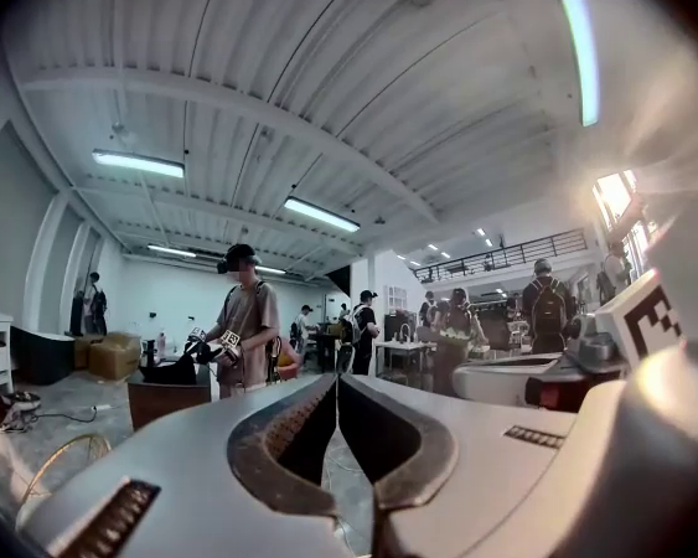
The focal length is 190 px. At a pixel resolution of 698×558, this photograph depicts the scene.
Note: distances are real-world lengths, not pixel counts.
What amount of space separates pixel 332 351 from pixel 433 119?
422.7 cm

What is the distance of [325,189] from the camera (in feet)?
7.89

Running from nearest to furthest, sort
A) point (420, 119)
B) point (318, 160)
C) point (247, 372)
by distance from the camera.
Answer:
point (247, 372) → point (420, 119) → point (318, 160)

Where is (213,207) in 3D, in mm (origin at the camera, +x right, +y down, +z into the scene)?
(-2139, -1155, 2455)

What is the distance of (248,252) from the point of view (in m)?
1.14

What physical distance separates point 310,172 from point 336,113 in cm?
85.2

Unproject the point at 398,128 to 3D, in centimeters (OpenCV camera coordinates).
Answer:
(50.1, -145.5, 151.2)

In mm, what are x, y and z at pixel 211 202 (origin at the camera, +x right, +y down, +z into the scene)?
(-2185, -1240, 2434)

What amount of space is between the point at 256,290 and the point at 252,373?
0.53m

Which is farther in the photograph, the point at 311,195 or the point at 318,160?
the point at 311,195

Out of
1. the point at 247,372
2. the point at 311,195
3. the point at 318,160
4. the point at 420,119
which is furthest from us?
the point at 311,195

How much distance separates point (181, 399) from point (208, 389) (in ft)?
0.53

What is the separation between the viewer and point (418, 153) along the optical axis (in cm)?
177.7

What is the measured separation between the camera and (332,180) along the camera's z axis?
225.2 centimetres

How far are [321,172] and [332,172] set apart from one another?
138 mm

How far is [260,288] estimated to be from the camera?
1.13 metres

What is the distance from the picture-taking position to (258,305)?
109.1 centimetres

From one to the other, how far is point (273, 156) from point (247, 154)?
30.9 cm

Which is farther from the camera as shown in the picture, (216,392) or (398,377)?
(398,377)

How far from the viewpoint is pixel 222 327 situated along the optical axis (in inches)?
43.76

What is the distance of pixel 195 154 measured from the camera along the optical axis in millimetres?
1554

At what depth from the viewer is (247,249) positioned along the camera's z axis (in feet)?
3.76

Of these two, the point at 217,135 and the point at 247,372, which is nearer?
the point at 247,372
